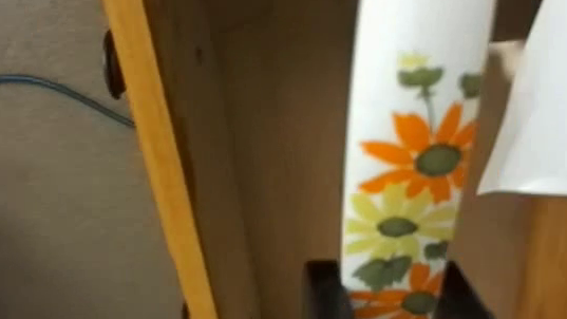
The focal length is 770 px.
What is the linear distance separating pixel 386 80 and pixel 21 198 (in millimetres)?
1181

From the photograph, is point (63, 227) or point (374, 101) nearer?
point (374, 101)

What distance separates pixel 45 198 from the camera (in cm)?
122.4

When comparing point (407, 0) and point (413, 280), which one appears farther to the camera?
point (413, 280)

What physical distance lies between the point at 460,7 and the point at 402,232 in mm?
43

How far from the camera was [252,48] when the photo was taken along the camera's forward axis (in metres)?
0.40

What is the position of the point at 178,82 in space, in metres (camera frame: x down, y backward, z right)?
(-0.028, -0.288, -0.039)

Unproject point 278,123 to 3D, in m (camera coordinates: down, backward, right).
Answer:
(-0.020, -0.429, -0.003)

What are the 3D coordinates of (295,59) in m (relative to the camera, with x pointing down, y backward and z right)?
(-0.051, -0.403, 0.006)

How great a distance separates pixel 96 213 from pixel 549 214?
3.475 ft

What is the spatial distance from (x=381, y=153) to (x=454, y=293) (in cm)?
3.6

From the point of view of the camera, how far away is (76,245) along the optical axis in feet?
4.24

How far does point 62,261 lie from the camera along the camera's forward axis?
1.31 m

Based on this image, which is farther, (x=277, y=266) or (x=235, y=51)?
(x=277, y=266)

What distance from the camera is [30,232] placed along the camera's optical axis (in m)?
1.27

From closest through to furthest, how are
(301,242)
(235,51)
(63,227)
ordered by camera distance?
(235,51) → (301,242) → (63,227)

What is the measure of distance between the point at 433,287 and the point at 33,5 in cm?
96.2

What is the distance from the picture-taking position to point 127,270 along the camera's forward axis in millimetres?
1333

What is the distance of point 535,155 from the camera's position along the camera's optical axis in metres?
0.24

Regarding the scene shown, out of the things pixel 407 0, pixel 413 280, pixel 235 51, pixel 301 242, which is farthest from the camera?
pixel 301 242

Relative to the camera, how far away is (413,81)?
0.13 metres

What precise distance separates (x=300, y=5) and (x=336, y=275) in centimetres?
24.9

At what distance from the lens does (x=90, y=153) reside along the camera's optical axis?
117.0 cm
